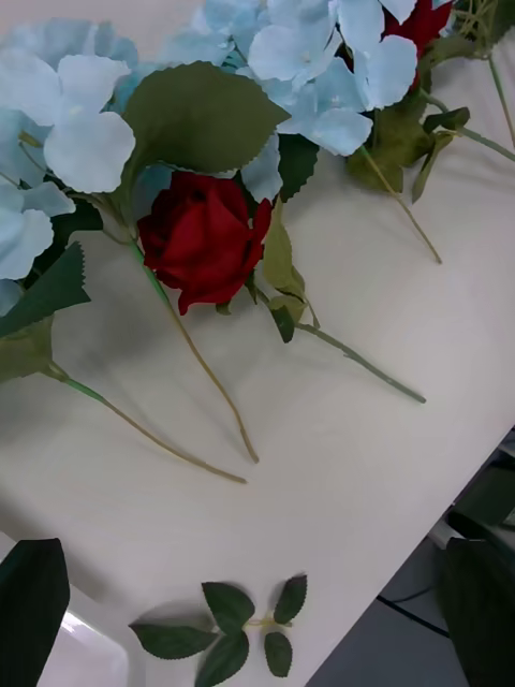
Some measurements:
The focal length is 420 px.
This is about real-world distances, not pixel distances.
How far is point (328, 164) to point (64, 121)?

22.2 cm

Would you say point (303, 498) sits under 20 cm away from the camera? Return a boolean.

False

the depth at point (155, 541)?

32.6 cm

How far away does point (63, 629) sit from the point where this was shot?

30.1 cm

Which object has the greater depth, point (294, 130) or point (328, 164)?

Point (328, 164)

I need to know which is nearer the camera, point (335, 62) or point (64, 121).

Point (64, 121)

